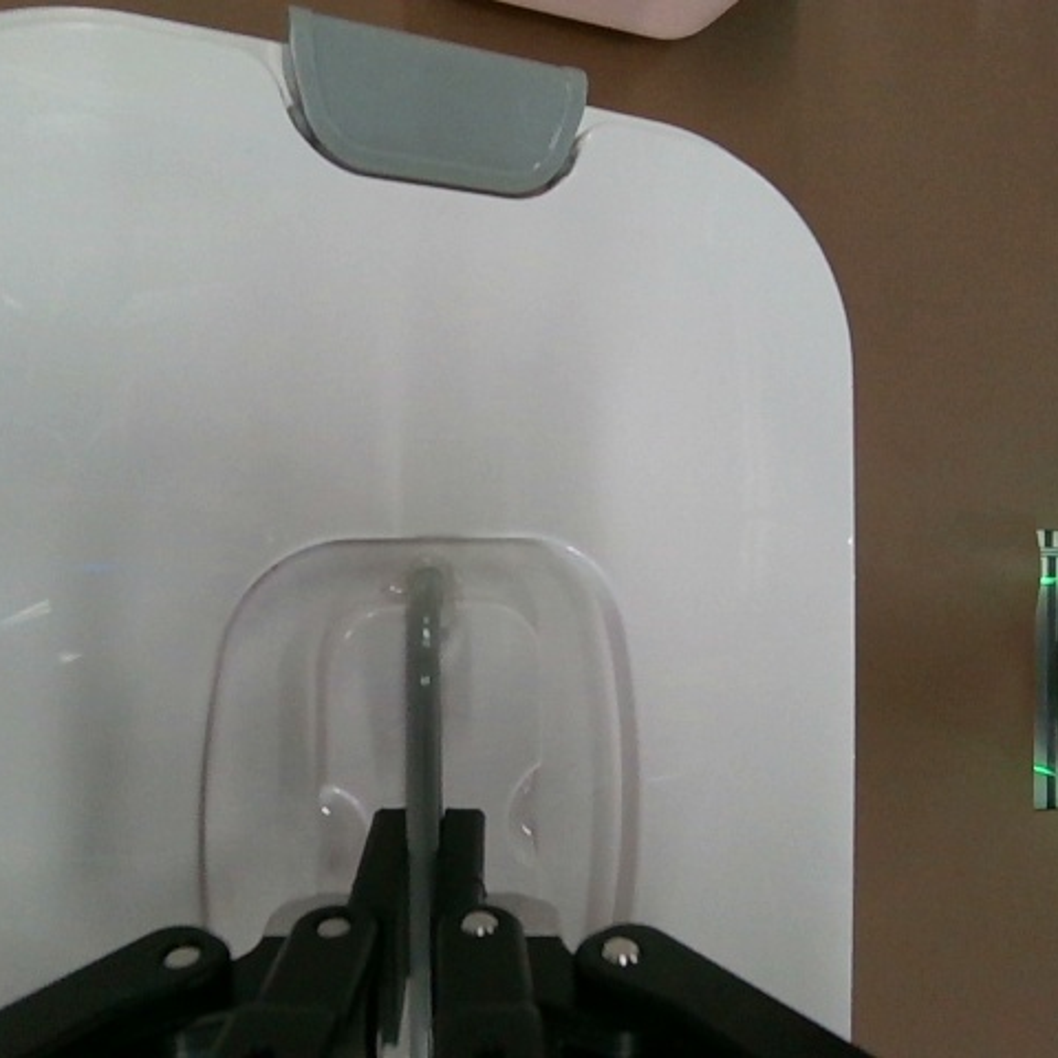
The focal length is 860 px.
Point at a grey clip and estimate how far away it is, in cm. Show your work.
Location: (437, 106)
Opposite edges: (287, 81), (573, 144)
Size in pixels = sqrt((573 - 287)**2 + (144 - 81)**2) = 293 px
Actual size ~ 6.4 cm
Depth = focal length * actual size / size in pixels = 860 * 6.4 / 293 = 18.8 cm
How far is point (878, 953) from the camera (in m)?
0.525
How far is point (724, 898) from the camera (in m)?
0.193
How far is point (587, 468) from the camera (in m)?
0.197
